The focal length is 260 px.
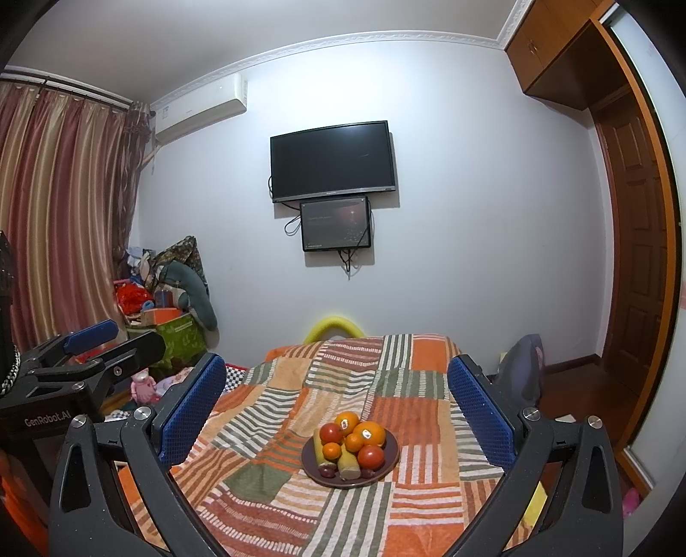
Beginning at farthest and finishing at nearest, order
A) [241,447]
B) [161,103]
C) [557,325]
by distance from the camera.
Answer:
[161,103]
[557,325]
[241,447]

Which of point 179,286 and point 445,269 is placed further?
point 179,286

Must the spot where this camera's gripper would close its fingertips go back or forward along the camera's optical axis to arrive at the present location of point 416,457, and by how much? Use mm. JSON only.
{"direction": "forward", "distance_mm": 285}

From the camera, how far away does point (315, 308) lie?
164.0cm

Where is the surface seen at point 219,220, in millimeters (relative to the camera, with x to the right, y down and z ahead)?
(-798, -441, 1667)

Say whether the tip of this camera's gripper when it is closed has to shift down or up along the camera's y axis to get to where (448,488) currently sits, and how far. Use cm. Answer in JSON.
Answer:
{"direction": "down", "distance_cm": 31.2}

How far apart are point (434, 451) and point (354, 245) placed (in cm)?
117.5

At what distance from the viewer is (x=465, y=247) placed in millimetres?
1416

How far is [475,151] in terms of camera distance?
1.31m

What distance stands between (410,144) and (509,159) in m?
0.65

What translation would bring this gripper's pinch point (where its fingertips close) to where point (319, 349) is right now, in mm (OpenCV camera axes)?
(-55, 182, 735)

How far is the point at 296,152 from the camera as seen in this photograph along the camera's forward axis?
4.706 feet

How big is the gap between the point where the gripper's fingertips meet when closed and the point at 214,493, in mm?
438

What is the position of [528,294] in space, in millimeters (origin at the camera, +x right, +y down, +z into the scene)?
(1244, 67, 1374)

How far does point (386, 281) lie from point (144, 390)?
140.1 centimetres

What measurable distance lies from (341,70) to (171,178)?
4.974ft

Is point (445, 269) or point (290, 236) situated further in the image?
point (290, 236)

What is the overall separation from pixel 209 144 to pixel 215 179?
30.6 centimetres

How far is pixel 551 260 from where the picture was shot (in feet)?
4.29

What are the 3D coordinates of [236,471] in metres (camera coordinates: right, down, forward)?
(-0.191, 0.364, 0.396)

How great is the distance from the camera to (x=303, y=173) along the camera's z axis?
4.749 feet

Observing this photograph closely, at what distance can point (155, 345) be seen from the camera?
127mm

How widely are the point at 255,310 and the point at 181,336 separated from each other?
21.58 inches

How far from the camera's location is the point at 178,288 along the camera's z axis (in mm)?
1588

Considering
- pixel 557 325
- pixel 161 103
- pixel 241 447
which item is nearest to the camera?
pixel 241 447

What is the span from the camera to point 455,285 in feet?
4.80

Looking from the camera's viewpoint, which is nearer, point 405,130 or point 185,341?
point 405,130
